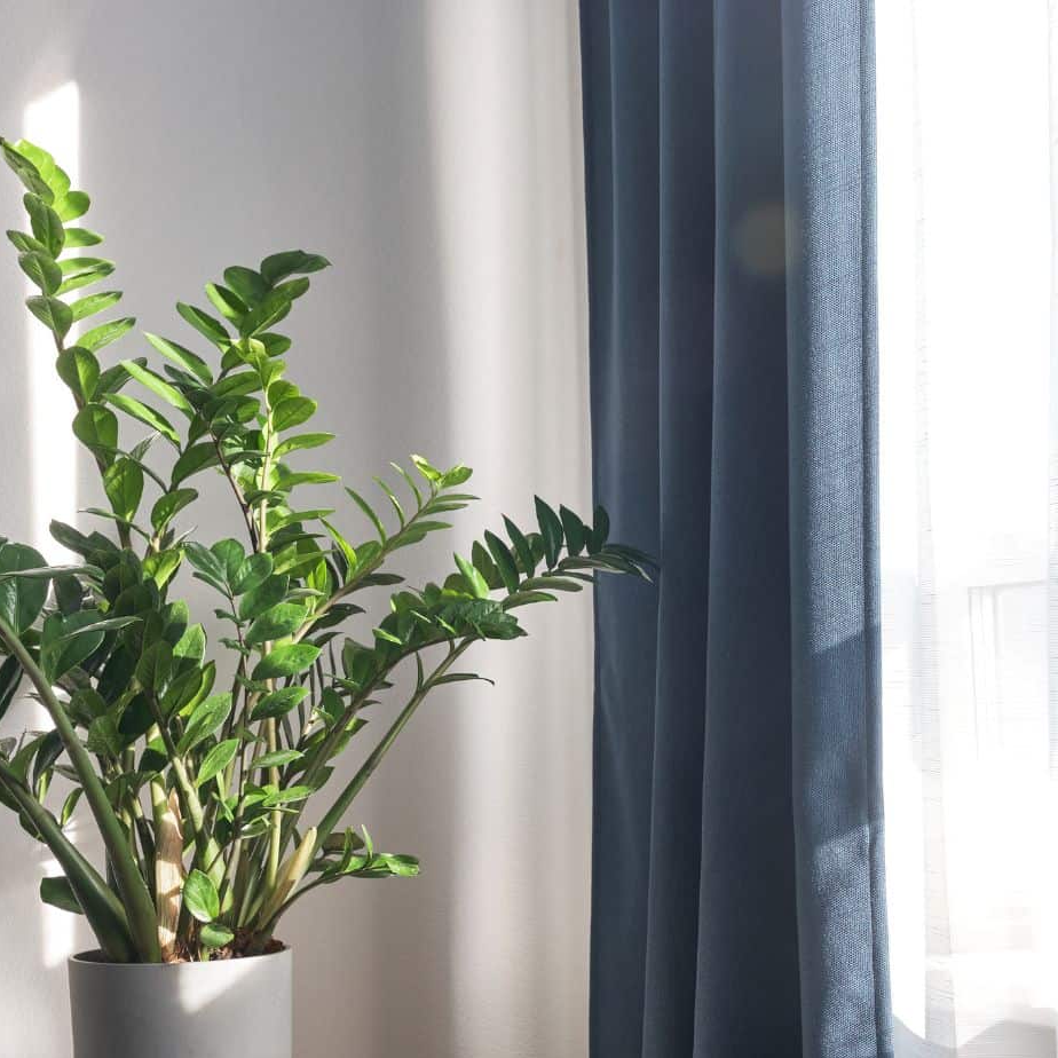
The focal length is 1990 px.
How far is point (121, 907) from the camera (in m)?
1.693
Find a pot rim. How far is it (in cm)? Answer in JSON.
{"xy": [186, 963], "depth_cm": 164.9}
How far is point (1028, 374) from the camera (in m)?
1.703
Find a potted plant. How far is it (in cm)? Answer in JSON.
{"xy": [152, 661], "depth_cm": 162.8}
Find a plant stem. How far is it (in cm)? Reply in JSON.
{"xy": [79, 757], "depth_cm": 161.3}
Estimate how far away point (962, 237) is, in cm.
175.3
